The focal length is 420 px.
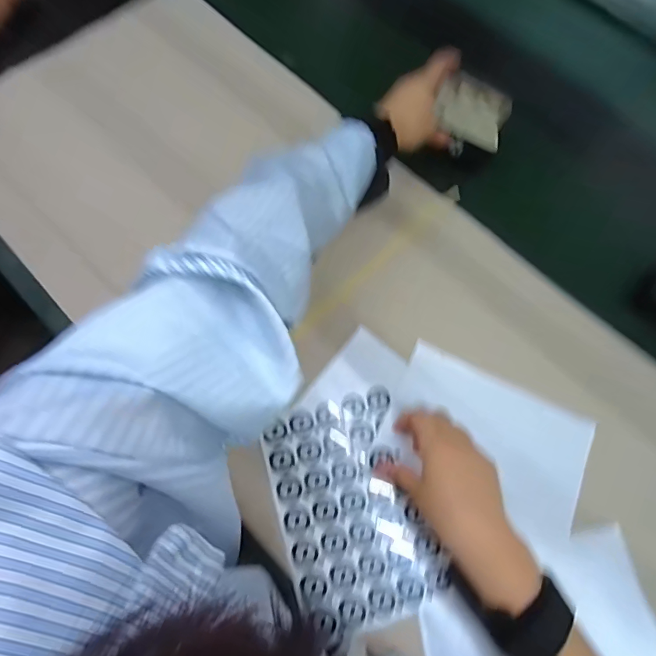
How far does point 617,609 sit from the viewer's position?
314mm

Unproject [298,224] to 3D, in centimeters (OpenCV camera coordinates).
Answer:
(-1.9, -6.7, 27.8)

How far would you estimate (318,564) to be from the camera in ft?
1.113

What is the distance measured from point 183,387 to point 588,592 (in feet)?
1.166

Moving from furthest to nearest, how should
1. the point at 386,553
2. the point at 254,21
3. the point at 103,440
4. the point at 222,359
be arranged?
the point at 254,21, the point at 386,553, the point at 222,359, the point at 103,440

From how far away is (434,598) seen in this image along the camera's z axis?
0.328 meters

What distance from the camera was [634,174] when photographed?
1.923ft

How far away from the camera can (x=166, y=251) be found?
0.231 m

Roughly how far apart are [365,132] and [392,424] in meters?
0.254

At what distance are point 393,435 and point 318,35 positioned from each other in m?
1.976

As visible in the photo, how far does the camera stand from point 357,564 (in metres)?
0.338

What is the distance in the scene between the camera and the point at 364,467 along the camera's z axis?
1.195ft

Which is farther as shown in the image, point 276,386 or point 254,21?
point 254,21

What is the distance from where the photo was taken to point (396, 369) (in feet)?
1.290

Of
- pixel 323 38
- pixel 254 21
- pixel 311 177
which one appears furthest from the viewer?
pixel 323 38

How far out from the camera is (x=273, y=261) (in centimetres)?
26.1

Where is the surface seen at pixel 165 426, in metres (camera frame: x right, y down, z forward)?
(-0.070, 0.043, 0.185)

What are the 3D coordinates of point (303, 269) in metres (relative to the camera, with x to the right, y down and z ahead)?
(-0.016, -0.039, 0.285)

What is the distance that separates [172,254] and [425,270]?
0.948 feet

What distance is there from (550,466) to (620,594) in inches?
4.05

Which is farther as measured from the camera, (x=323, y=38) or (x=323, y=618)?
(x=323, y=38)

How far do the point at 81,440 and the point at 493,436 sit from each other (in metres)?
0.338

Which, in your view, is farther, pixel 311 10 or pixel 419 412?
pixel 311 10
